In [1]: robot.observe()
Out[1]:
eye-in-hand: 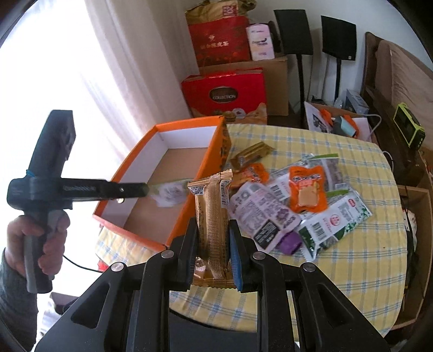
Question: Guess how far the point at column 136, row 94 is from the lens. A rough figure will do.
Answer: 0.36 m

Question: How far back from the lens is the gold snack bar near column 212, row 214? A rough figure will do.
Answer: 0.10 m

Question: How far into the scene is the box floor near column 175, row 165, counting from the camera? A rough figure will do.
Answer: 0.37 m

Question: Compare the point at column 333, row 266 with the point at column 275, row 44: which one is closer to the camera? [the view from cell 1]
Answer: The point at column 333, row 266

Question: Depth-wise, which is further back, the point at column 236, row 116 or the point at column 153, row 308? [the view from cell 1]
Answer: The point at column 236, row 116

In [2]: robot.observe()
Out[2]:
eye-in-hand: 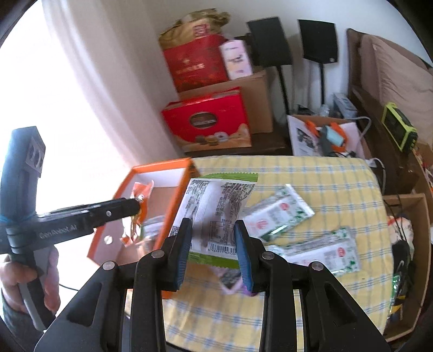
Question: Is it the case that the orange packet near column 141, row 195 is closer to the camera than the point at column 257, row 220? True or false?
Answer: True

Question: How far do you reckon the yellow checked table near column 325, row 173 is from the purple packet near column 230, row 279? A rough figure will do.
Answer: 0.27 m

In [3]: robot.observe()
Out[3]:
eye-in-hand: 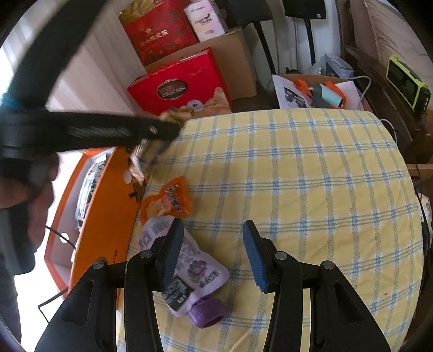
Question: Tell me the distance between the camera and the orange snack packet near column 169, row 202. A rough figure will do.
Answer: 0.20 m

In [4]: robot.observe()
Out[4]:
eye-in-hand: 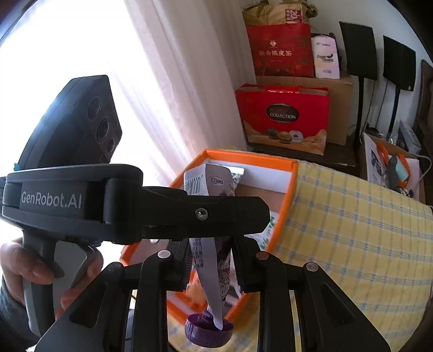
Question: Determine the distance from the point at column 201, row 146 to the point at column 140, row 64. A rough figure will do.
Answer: 0.24 m

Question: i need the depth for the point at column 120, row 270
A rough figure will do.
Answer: 0.06 m

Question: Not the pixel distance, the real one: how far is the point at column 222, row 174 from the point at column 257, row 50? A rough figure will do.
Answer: 0.61 m

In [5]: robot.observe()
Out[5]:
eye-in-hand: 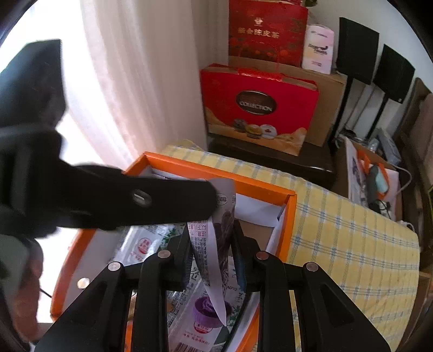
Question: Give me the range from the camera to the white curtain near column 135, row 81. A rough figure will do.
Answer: 0.21 m

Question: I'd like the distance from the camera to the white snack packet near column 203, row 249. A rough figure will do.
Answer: 0.08 m

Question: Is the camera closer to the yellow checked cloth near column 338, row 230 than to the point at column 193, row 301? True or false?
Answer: False

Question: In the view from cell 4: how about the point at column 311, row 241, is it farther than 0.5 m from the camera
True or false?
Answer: False

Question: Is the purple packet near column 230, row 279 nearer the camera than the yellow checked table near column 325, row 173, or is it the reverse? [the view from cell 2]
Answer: The purple packet

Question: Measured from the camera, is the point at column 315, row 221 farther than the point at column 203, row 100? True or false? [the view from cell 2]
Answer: False

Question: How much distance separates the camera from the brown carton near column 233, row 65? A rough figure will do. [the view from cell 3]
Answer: 0.48 m

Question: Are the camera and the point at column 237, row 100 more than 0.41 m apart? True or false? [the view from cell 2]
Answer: True

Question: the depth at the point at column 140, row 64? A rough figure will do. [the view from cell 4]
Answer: 0.24 m

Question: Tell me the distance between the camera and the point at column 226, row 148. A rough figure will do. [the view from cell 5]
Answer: 0.56 m

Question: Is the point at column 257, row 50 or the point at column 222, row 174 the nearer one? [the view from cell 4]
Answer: The point at column 222, row 174

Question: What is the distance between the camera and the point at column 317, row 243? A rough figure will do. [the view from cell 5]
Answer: 0.17 m

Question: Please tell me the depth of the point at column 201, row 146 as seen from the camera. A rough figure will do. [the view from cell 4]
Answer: 0.41 m

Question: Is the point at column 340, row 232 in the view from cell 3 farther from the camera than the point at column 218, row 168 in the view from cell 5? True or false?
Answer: False

